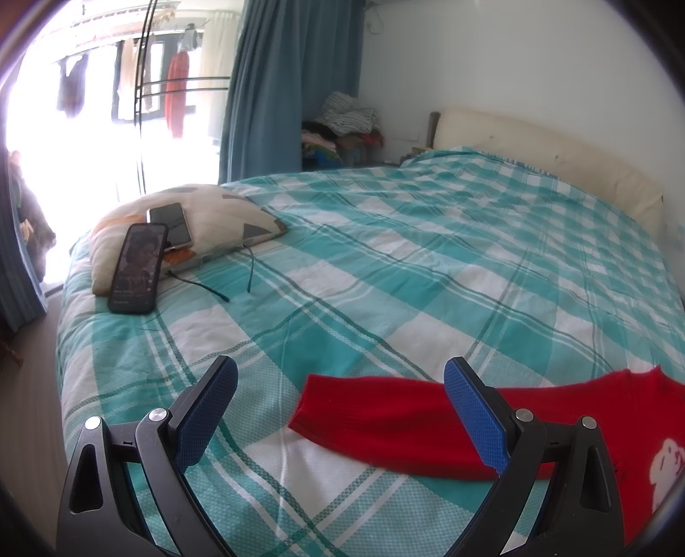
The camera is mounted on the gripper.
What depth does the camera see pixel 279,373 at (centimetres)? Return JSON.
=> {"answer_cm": 23.0}
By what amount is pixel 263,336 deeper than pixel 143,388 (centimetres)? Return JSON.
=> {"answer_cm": 9.7}
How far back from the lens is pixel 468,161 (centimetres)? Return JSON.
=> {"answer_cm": 125.6}
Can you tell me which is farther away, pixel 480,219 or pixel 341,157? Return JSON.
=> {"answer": "pixel 341,157"}
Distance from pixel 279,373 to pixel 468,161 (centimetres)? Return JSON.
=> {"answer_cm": 151.1}
